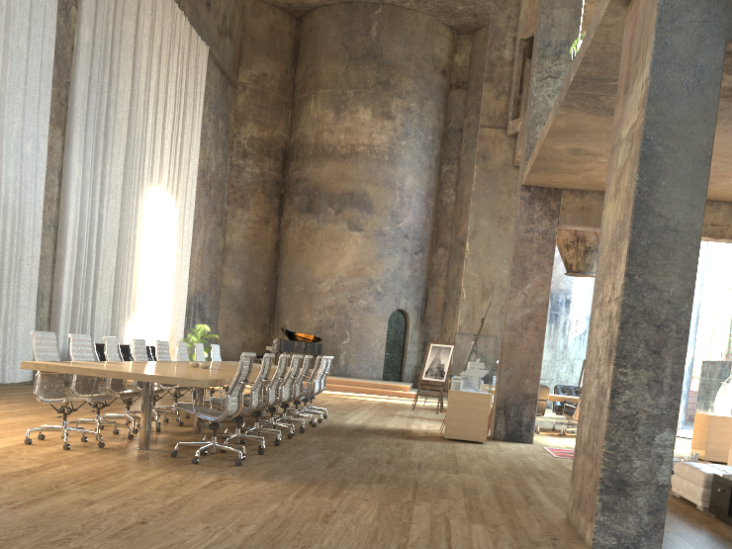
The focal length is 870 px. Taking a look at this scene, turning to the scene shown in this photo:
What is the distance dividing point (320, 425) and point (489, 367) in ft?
131

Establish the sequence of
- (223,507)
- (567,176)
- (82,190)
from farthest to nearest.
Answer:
1. (82,190)
2. (567,176)
3. (223,507)

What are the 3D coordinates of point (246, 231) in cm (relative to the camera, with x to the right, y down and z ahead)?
(-376, -129, 2806)

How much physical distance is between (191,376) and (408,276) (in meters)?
20.2

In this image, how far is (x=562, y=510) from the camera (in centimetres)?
687

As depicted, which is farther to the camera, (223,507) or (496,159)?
(496,159)

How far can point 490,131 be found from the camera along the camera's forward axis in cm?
2056

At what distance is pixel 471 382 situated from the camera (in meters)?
24.5

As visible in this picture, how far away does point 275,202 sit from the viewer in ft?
94.9

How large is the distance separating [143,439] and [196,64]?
1666 cm

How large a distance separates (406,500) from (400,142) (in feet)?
71.2

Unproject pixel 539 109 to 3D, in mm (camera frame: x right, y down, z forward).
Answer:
(2578, -2407, 13492)

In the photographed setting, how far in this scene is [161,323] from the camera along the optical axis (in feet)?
70.8

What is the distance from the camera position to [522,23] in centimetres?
2048

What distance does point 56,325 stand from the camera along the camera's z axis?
51.8 ft

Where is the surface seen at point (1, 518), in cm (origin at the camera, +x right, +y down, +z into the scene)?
(-203, 135, 470)

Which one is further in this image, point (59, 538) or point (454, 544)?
point (454, 544)

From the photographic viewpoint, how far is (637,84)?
6025 millimetres

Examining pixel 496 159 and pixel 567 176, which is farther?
pixel 496 159

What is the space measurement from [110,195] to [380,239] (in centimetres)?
1086

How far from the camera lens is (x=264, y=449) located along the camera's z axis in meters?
9.06

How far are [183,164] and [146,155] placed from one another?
9.05 feet

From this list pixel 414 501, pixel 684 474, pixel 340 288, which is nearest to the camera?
pixel 414 501
